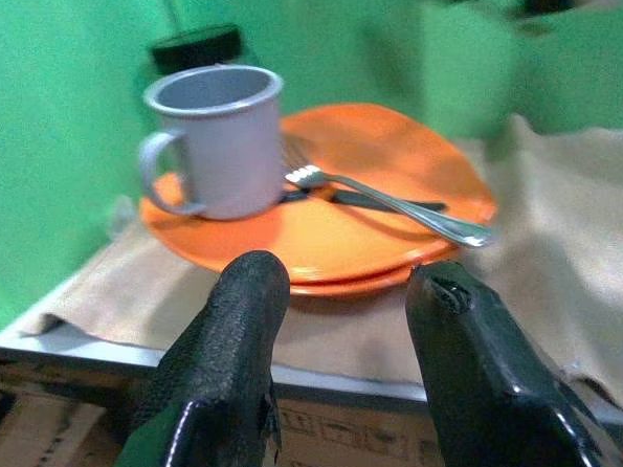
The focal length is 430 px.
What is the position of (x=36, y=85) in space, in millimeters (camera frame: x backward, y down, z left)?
(-353, -124, 230)

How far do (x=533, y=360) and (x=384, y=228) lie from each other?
0.198 m

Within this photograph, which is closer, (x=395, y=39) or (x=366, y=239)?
(x=366, y=239)

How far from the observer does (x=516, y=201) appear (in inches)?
12.81

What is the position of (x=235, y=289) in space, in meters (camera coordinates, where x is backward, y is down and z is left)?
(-0.078, 0.010, 0.014)

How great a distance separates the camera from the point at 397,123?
0.354 meters

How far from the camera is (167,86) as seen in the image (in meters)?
0.277

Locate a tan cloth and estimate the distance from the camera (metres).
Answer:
(559, 261), 0.275 metres

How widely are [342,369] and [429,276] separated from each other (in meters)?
0.174

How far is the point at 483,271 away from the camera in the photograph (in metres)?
0.288

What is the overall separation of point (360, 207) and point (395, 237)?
4.2cm

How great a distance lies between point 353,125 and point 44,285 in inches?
11.71

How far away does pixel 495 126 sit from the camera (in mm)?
452

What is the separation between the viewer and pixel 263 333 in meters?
0.073

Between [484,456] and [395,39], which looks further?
[395,39]

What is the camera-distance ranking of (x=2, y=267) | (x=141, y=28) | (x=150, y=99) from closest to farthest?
1. (x=150, y=99)
2. (x=2, y=267)
3. (x=141, y=28)

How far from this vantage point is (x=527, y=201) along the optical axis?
316 millimetres

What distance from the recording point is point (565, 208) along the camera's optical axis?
1.086ft
